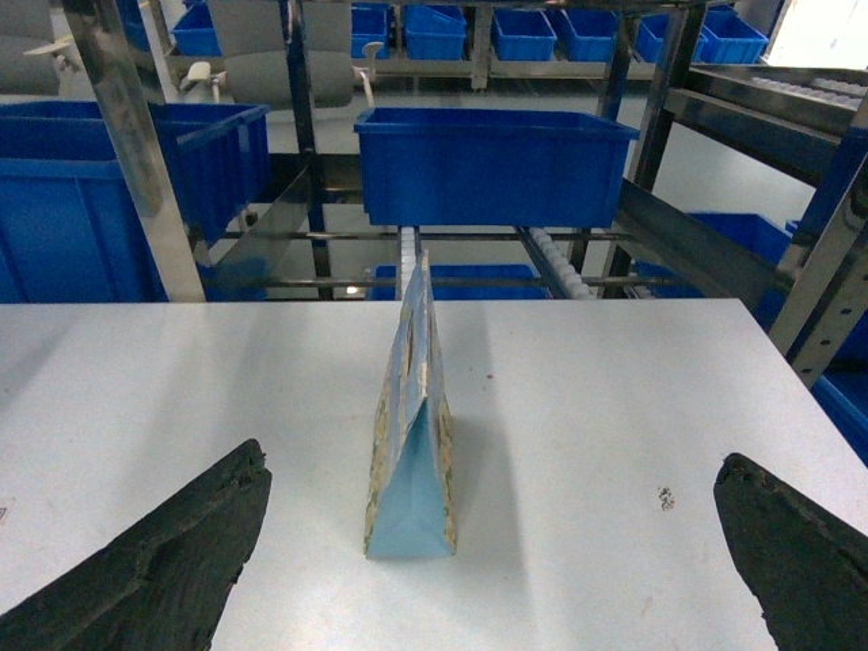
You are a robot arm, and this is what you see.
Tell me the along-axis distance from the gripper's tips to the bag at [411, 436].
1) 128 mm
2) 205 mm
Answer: 1
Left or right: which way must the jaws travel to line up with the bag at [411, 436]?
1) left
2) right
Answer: 1
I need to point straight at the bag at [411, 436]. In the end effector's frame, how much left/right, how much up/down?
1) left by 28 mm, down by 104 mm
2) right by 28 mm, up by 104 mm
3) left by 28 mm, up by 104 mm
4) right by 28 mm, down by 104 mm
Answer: 1
